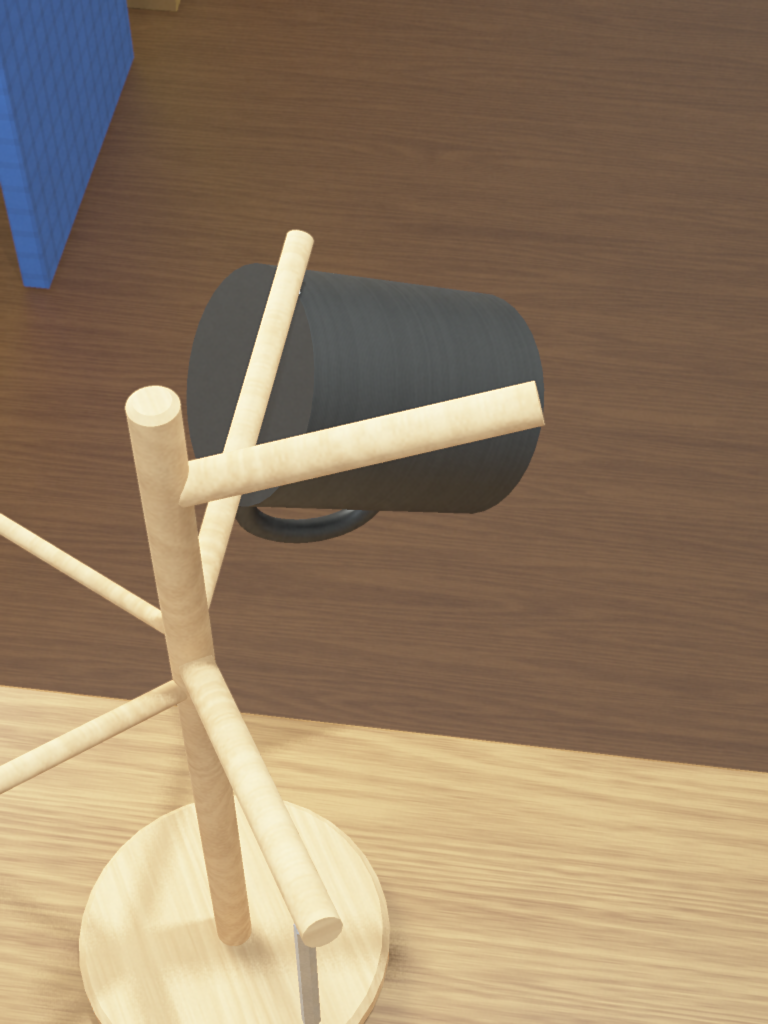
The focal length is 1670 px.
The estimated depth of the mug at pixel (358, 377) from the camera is 588 mm.
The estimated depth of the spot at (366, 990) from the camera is 675 mm.
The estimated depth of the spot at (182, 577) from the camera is 487 mm.
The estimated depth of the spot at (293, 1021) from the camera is 666 mm.
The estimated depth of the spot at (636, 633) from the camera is 1723 mm.
